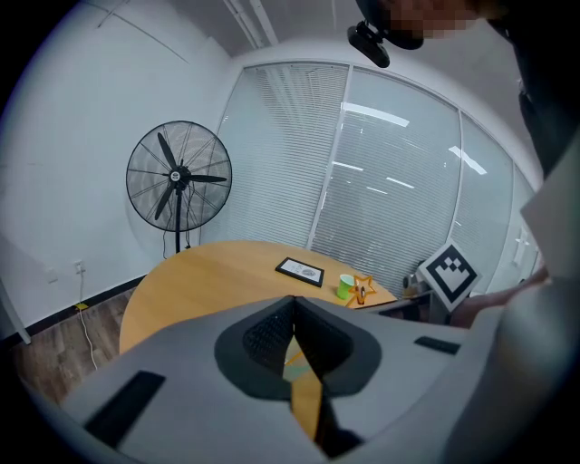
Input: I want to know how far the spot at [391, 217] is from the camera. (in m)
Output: 0.843 meters
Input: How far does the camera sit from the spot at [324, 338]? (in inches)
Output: 2.6 inches
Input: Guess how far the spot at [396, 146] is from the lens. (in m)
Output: 0.755 meters
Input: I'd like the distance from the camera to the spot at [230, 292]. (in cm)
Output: 36.6 centimeters
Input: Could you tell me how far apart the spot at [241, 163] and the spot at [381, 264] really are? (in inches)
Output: 53.7 inches
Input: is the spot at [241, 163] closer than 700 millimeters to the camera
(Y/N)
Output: N
